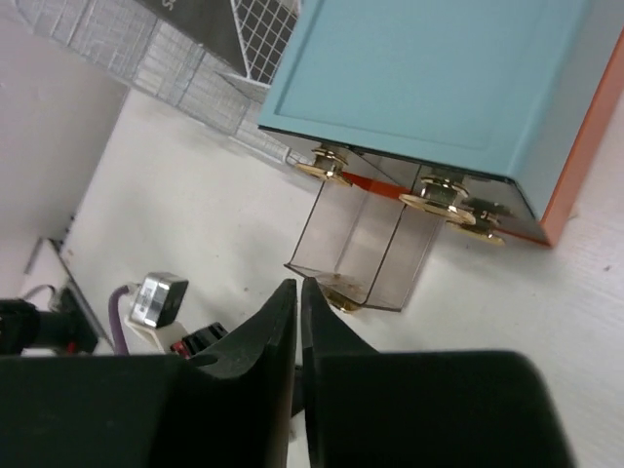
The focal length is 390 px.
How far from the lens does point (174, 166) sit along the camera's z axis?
0.584 metres

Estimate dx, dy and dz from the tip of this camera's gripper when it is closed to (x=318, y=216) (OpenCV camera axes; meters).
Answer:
(0.010, -0.039, 0.243)

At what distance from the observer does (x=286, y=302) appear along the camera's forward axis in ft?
0.373

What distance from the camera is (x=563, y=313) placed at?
9.80 inches

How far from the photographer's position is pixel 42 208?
0.836 metres

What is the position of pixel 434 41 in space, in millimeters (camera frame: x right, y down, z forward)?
(57, -93, 182)

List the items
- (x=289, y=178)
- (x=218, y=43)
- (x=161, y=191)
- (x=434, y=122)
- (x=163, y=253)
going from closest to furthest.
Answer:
(x=434, y=122), (x=218, y=43), (x=289, y=178), (x=163, y=253), (x=161, y=191)

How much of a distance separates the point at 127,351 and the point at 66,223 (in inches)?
19.66

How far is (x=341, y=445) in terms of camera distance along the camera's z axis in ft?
0.096

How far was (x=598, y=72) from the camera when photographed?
7.39 inches

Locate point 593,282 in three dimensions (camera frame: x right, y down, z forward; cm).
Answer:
(17.8, 2.9, 24.3)

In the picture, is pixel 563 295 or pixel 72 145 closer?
pixel 563 295

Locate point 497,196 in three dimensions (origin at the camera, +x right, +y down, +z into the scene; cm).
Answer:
(8.6, -1.9, 17.9)

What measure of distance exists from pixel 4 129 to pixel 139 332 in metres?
0.691

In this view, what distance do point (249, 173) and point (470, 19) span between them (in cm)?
33.7

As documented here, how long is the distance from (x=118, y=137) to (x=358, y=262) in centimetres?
60.2

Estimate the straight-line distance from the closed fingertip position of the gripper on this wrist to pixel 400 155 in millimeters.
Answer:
80

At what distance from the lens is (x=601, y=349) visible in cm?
23.3

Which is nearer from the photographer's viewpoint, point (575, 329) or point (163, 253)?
point (575, 329)

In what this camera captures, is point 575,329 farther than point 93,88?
No

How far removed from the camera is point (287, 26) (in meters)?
0.419

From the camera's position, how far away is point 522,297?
0.265 m

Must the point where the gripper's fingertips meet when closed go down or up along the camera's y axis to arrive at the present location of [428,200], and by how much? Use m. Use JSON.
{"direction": "up", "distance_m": 0.037}

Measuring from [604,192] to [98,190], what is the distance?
77.7 cm

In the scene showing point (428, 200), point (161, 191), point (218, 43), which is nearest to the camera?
point (428, 200)

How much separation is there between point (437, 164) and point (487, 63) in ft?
0.153

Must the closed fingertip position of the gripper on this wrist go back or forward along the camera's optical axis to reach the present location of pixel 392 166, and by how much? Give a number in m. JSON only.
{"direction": "forward", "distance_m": 0.051}
